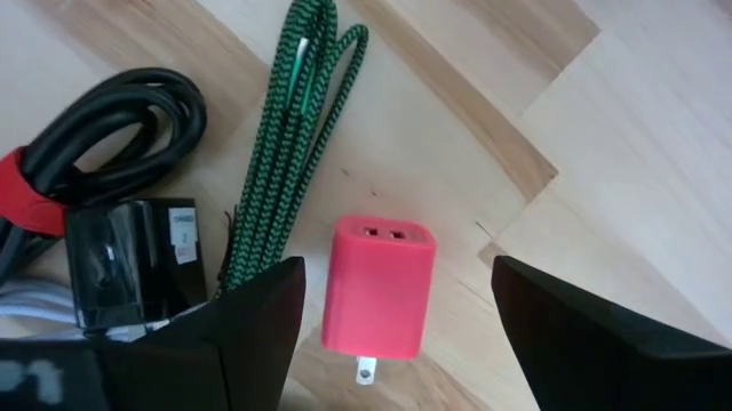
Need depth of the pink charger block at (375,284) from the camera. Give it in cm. I'd estimate 11.3 cm.
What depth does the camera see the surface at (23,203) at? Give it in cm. 11.5 cm from the camera.
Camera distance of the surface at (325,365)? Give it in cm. 15.3 cm from the camera.
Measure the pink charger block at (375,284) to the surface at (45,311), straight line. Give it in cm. Looks like 12.5 cm.
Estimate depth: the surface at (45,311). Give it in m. Its depth is about 0.136 m.
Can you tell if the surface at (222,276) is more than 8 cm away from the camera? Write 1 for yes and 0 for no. 1
